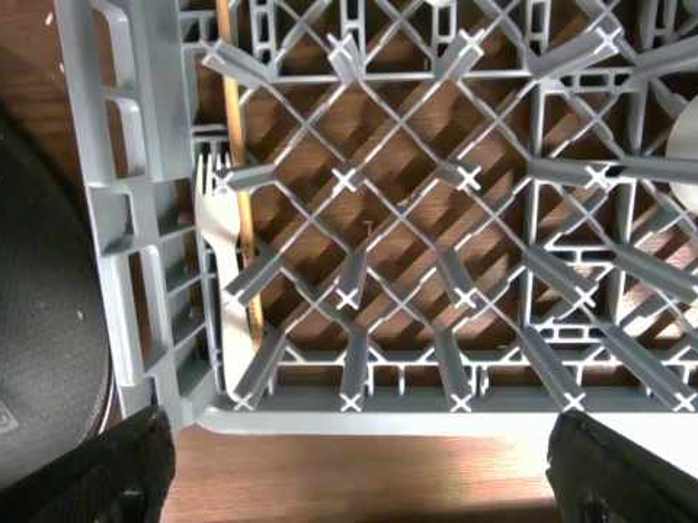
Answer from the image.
In the photo, does the wooden stick seen at (x=231, y=95) appear to the left of the hand? Return a boolean. -> True
Should you shift left or right to be lined up with the fork seen at (x=215, y=205)? -> left
From where this photo was taken, how far away is the wooden stick seen at (x=231, y=95), in centimetres? No need to be exact. Number only. -> 26
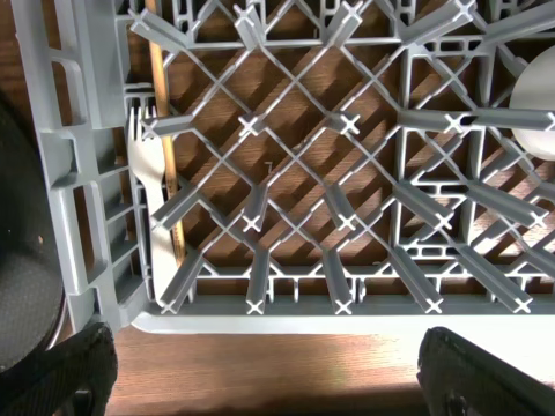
In the photo, does the wooden stick seen at (x=157, y=57) appear to the left of the hand? Return a boolean. -> True
From where this photo was taken, how far away is the wooden stick seen at (x=157, y=57), in centimetres? No need to be exact. Number only. -> 26
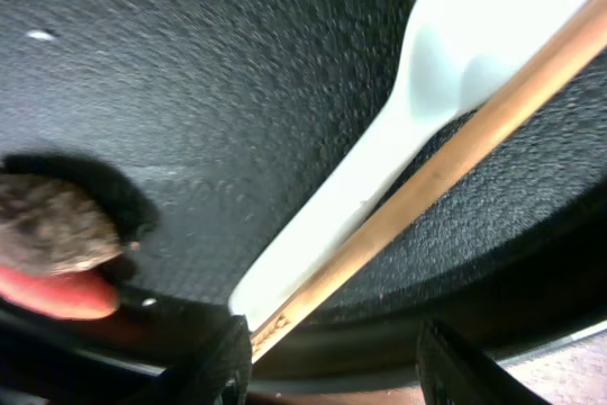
In the photo, does the wooden stick seen at (x=604, y=17) appear to the left of the hand? Return a boolean. -> False
From where this photo was taken, how far away is the wooden stick seen at (x=604, y=17), in centimetres? No need to be exact. Number only. -> 6
